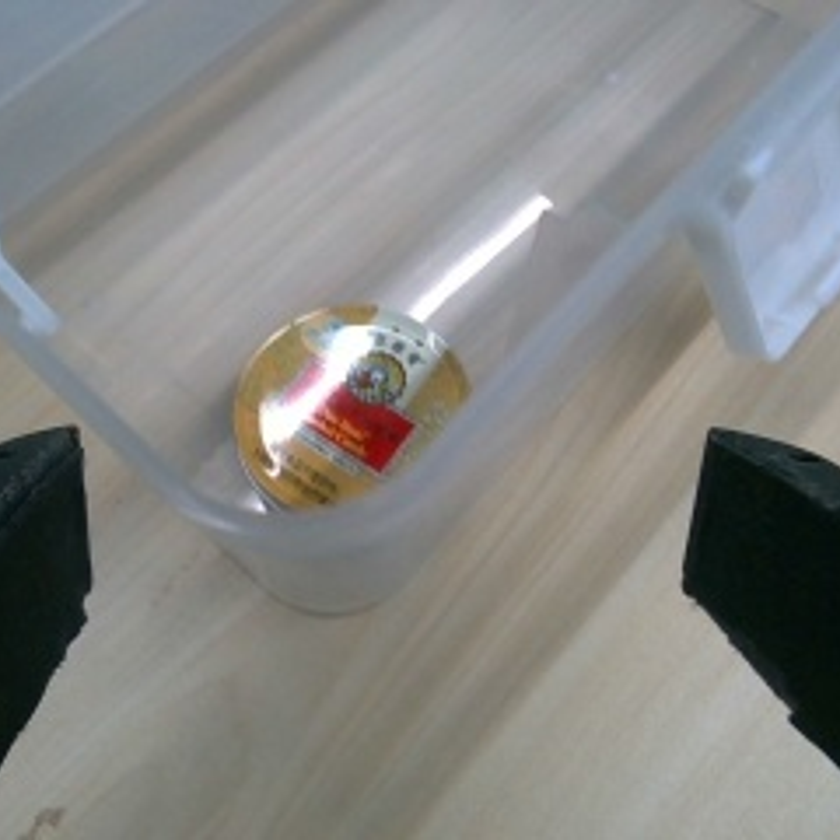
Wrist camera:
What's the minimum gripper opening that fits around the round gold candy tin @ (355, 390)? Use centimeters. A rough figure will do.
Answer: 7cm
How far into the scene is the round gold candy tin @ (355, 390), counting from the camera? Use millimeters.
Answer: 224mm
